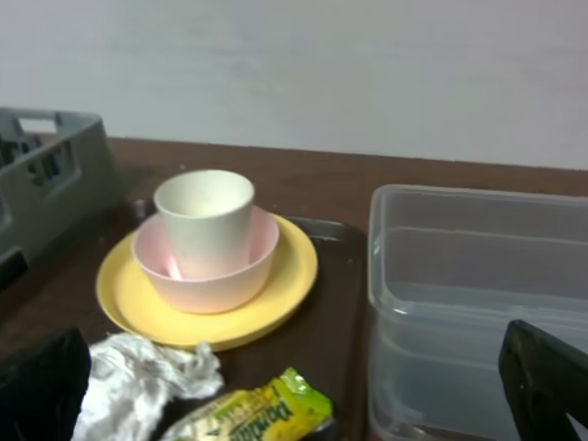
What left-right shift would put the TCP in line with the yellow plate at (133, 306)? left 124 millimetres
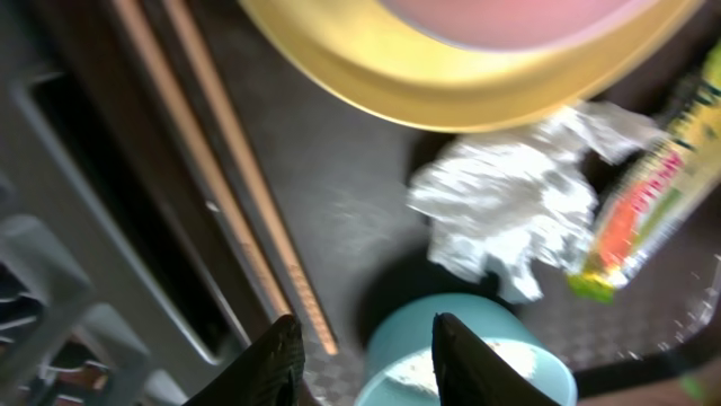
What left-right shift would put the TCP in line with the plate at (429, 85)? right 28 millimetres
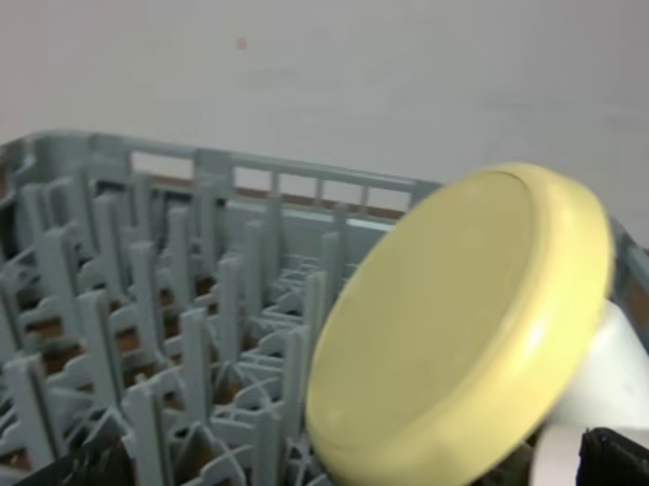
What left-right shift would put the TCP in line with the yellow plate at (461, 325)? right 44 millimetres
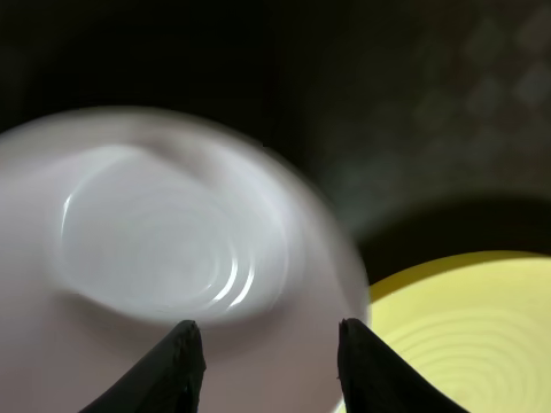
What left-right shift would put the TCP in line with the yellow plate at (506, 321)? right 105 millimetres
